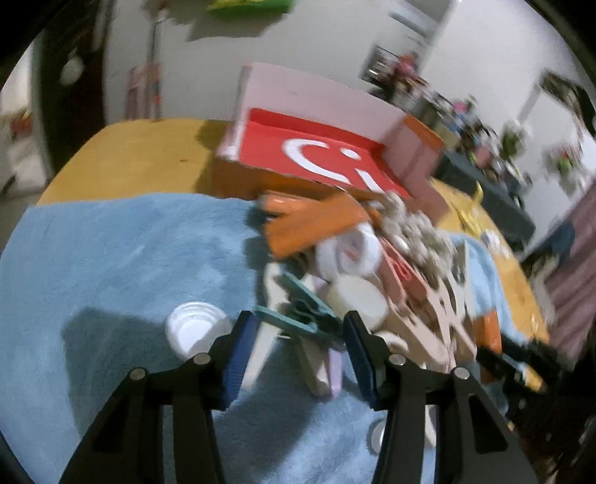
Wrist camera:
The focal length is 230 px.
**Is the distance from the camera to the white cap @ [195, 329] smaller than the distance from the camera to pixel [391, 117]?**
Yes.

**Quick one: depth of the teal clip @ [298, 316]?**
5.3 inches.

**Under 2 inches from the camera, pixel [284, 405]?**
No.

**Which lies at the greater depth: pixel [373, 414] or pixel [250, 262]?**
Pixel [250, 262].

